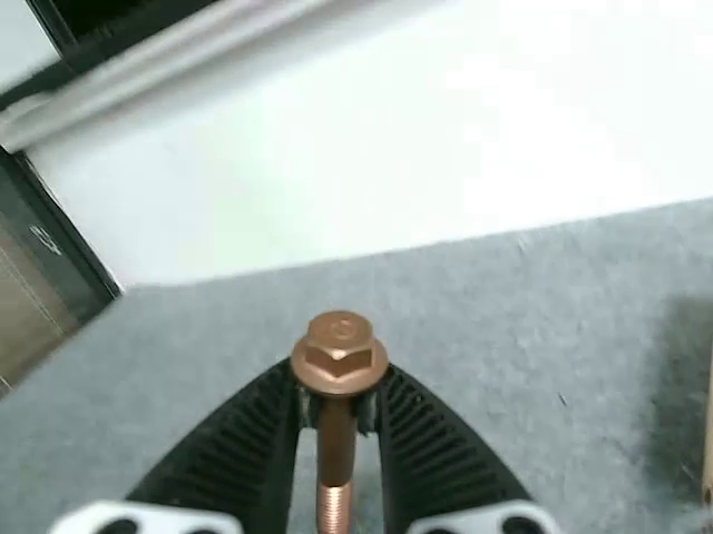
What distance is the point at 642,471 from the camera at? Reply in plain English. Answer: Estimated at 23.9 centimetres.
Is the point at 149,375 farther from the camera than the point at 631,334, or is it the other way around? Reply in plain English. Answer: The point at 149,375, I'd say.
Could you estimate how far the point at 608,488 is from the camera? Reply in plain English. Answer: Maybe 23.7 centimetres.
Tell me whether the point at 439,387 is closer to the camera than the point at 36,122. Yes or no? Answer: yes
